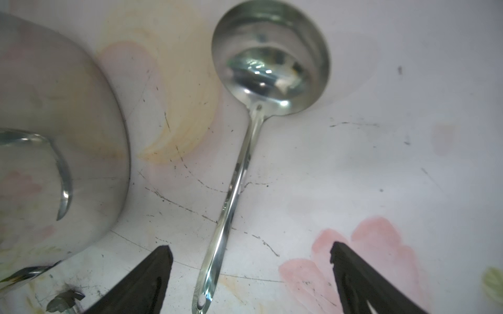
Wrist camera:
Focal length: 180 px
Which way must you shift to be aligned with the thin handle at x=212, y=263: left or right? My answer: left.
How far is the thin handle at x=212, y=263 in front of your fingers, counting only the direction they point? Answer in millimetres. About 51 millimetres, forward only.
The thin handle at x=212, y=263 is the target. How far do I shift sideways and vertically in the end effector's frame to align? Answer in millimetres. It's 38 millimetres to the left and 86 millimetres down in the gripper's frame.
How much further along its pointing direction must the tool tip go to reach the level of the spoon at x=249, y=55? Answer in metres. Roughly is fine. I'd say 0.09 metres.
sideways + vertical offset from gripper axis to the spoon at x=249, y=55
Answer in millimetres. The in-plane displacement from the gripper axis to the spoon at x=249, y=55 amounts to 1 millimetre to the left and 90 millimetres up.
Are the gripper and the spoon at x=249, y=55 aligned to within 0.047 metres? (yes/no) no
